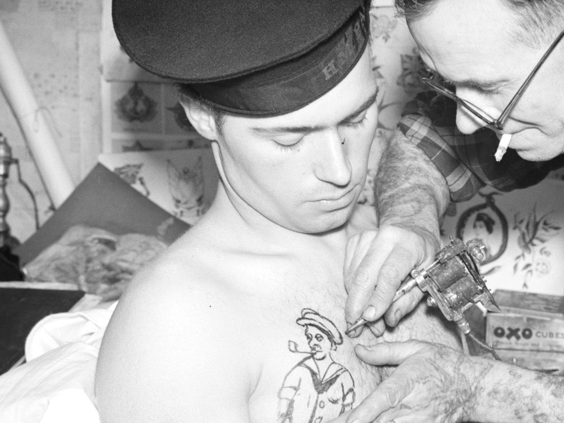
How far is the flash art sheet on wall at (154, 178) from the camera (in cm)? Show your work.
Edges: (98, 161), (213, 155)
Real size ≈ 31.2 cm
Size in the image = √((213 - 98)² + (161 - 155)²) = 115 px
Focal length ≈ 920 px
Depth = focal length · real size / size in the image = 920 · 31.2 / 115 = 249.6 cm
